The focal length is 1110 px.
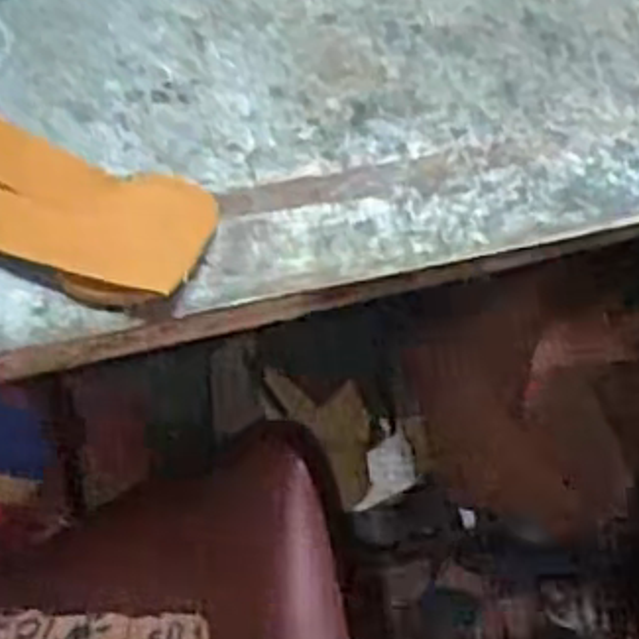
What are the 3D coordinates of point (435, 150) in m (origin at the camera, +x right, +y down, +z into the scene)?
(0.052, -0.076, 0.512)

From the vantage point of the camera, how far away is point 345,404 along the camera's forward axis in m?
0.99

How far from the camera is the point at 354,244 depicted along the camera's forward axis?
0.47 meters

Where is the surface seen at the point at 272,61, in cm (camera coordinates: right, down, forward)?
(-2.3, -12.2, 53.9)

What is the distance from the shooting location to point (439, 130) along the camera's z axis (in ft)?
1.70

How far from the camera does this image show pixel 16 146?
1.617ft

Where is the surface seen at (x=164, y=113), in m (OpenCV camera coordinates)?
(-0.072, -0.095, 0.517)

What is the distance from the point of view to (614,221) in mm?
491

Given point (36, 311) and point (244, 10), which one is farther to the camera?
point (244, 10)

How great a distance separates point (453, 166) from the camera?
0.51 metres

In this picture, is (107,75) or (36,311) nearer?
(36,311)

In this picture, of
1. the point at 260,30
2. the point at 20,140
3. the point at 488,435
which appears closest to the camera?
the point at 20,140

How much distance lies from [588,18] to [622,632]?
0.85 meters

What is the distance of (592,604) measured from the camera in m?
1.24

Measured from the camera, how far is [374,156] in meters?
0.51

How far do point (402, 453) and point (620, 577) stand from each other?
0.38 metres

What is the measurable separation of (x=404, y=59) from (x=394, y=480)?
0.55m

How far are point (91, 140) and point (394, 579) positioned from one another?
0.92 m

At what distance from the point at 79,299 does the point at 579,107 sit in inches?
9.88

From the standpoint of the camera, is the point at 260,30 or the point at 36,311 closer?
the point at 36,311

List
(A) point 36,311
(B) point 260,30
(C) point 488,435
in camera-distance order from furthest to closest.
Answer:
(C) point 488,435, (B) point 260,30, (A) point 36,311

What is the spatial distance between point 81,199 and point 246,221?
2.83 inches

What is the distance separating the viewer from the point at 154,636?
0.65m
